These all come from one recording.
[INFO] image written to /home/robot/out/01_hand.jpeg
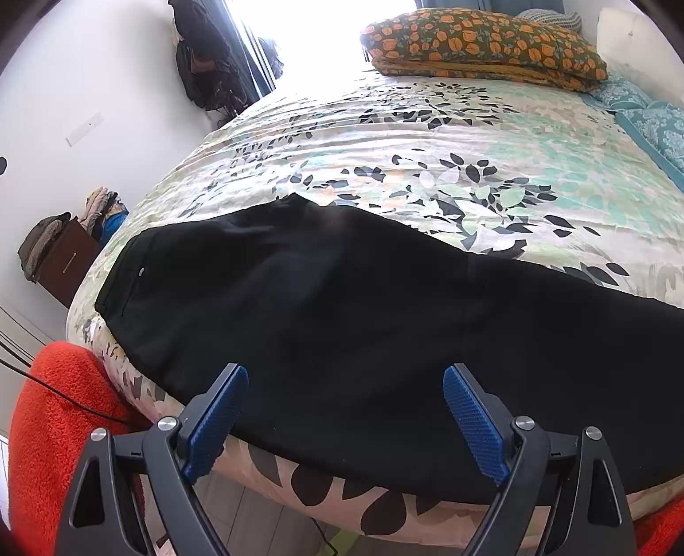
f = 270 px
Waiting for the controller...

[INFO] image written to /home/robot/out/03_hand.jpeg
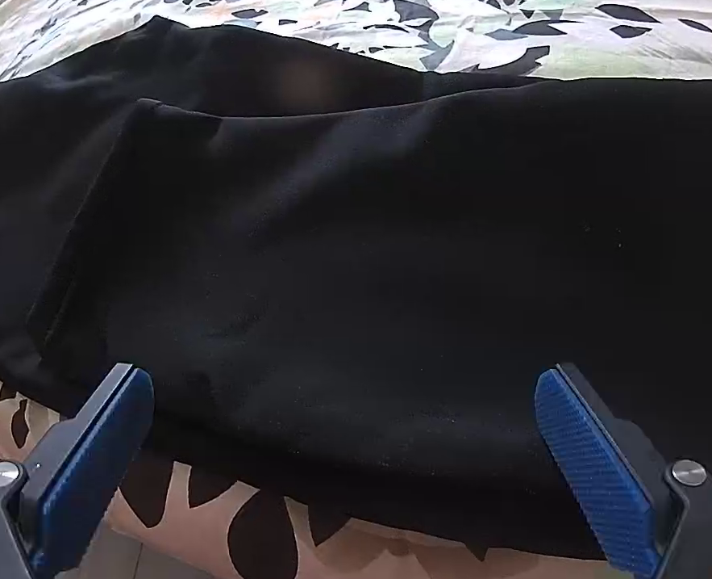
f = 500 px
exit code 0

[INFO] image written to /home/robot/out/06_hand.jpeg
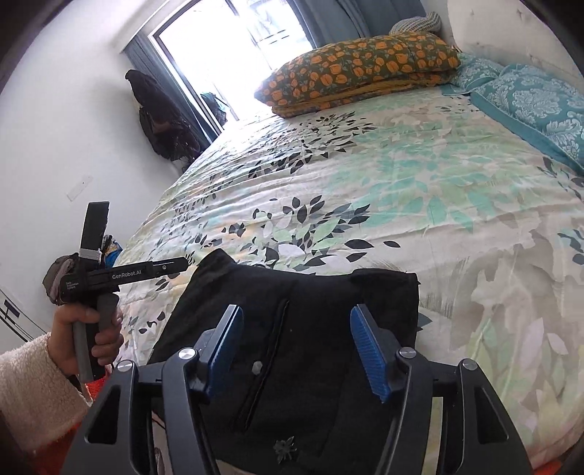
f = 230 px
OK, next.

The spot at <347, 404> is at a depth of 0.122 m.
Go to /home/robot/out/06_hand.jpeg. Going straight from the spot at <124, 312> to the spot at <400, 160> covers 0.711 m.
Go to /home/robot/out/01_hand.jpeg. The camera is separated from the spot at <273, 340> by 0.202 m.
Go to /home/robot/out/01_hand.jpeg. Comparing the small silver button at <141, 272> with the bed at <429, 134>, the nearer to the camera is the small silver button.
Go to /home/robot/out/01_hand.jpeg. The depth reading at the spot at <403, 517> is 0.119 m.
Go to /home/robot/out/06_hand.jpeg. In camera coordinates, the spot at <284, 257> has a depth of 0.328 m.
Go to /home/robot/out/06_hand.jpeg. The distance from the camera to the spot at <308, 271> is 0.290 m.
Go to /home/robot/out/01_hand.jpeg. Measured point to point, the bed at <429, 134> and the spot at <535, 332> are 0.400 m apart.
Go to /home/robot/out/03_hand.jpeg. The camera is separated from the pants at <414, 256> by 0.175 m.
